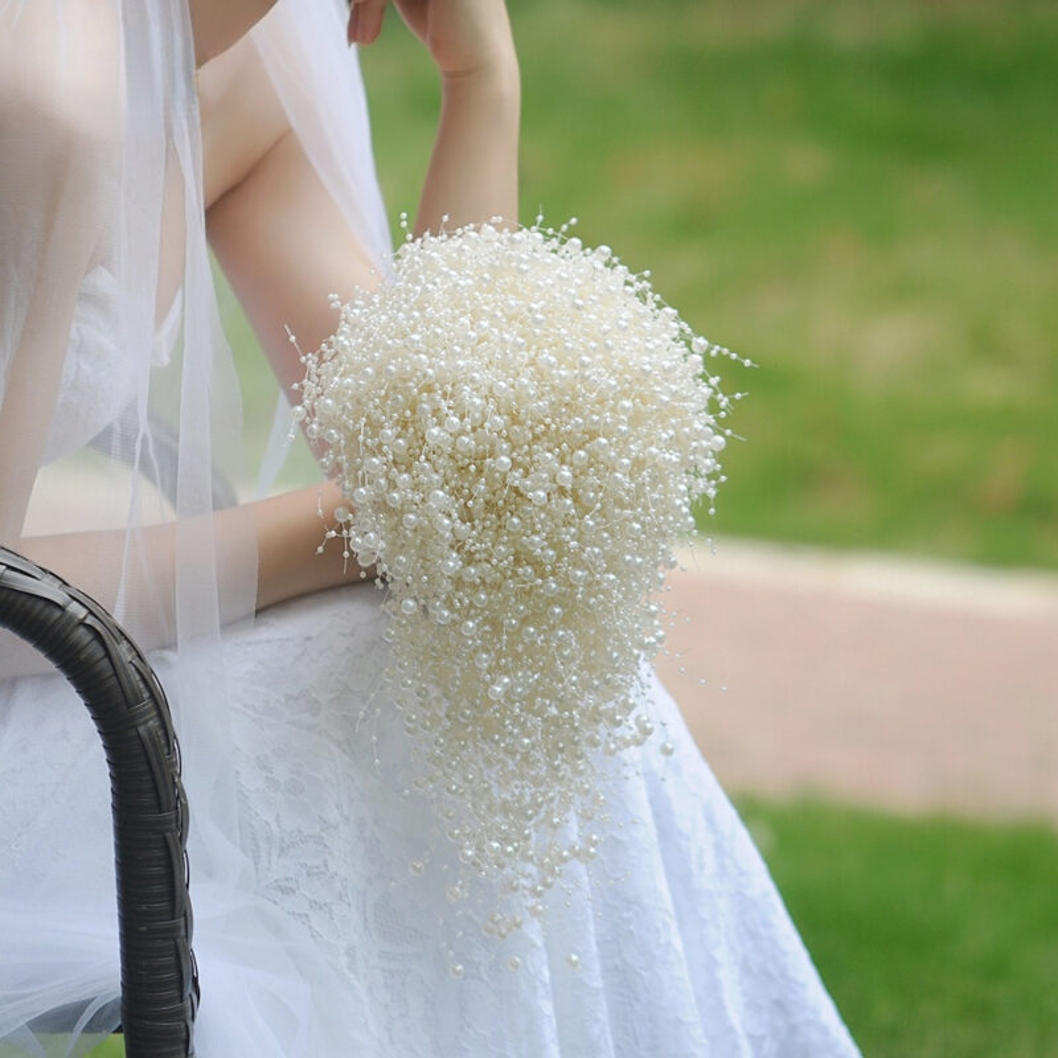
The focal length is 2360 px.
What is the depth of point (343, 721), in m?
1.42
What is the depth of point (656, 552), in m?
1.35
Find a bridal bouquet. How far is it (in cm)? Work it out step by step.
Location: (519, 517)
Edge pixels: (508, 232), (519, 925)
Span in pixels = √((519 - 508)² + (925 - 232)²) = 693 px
Actual span ≈ 39.0 cm
Distance from the camera = focal length · actual span / span in pixels = 2360 · 39.0 / 693 = 132.8 cm
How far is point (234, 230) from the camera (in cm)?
167.4
